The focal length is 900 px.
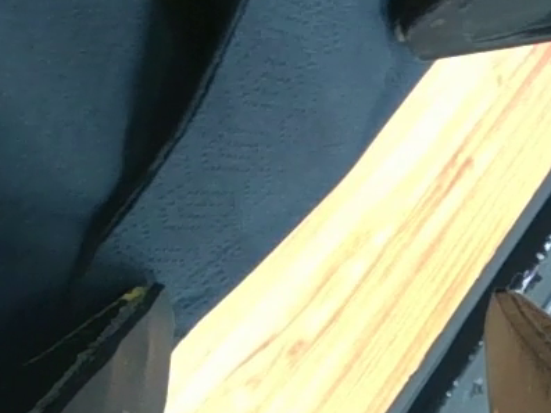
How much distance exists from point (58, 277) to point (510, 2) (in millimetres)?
93

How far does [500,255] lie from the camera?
1.008 feet

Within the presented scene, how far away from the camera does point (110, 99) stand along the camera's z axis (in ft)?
0.424

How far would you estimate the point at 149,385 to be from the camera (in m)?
0.133

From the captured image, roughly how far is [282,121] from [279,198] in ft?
0.057

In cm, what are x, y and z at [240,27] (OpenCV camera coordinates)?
(-0.5, -2.7, 13.7)

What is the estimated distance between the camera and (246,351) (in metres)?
0.189

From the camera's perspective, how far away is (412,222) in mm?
232

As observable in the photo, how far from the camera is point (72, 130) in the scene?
12.6 cm

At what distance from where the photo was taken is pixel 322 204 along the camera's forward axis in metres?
0.190

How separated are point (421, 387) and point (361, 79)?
0.148m

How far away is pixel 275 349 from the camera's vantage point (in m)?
0.199

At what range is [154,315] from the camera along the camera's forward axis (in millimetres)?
137

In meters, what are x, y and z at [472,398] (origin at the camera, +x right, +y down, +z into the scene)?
(0.074, 0.072, 0.333)

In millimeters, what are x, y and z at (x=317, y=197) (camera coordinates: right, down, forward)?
(9, -2, 181)

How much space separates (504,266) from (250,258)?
169 mm
